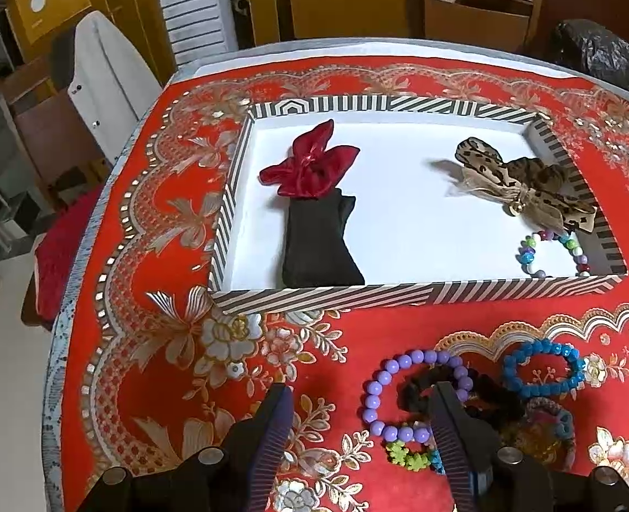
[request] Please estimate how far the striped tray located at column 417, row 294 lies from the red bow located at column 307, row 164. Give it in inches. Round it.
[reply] 5 inches
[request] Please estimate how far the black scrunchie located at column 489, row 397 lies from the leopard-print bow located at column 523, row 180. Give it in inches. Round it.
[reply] 8 inches
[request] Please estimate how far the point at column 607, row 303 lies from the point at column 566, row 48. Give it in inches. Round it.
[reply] 32 inches
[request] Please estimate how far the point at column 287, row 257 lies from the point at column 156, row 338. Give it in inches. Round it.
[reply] 5 inches
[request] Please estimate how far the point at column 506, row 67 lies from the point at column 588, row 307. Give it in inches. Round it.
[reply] 18 inches
